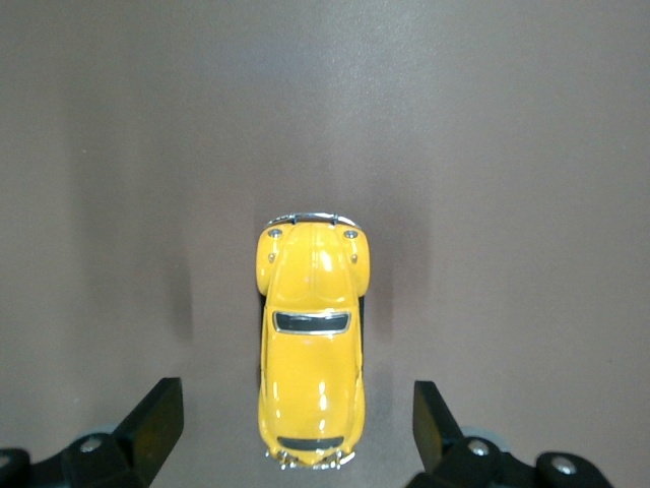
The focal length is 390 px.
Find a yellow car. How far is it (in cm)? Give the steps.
Position in the image: (312, 254)
Endpoints: (312, 212), (312, 468)
Size in the image = 468 - 212 = 256 px
Real size: about 10.5 cm
Distance = focal length * real size / size in the image = 390 * 10.5 / 256 = 16.0 cm
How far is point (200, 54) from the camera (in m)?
0.172
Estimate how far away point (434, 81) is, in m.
0.177
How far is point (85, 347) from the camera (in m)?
0.181
